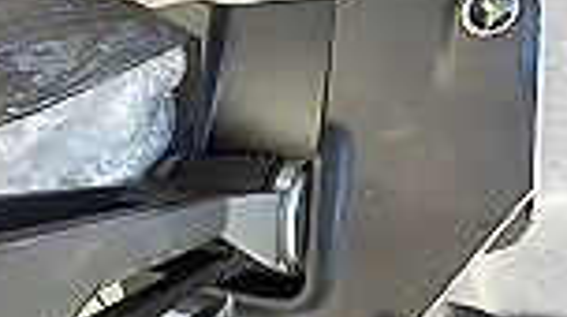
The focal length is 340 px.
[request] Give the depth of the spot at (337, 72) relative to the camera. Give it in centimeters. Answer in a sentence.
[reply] The spot at (337, 72) has a depth from the camera of 41.7 centimeters.
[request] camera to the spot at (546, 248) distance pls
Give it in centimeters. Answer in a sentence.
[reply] The spot at (546, 248) is at a depth of 56.5 centimeters.
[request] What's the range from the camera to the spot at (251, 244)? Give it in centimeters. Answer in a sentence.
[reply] The range from the camera to the spot at (251, 244) is 30.1 centimeters.
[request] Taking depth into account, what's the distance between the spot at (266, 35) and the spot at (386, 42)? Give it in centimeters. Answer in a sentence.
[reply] The real-world distance between the spot at (266, 35) and the spot at (386, 42) is approximately 19.3 centimeters.
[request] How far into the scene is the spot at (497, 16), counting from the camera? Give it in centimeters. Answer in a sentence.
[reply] The spot at (497, 16) has a depth from the camera of 35.1 centimeters.
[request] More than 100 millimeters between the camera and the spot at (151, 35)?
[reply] Yes.
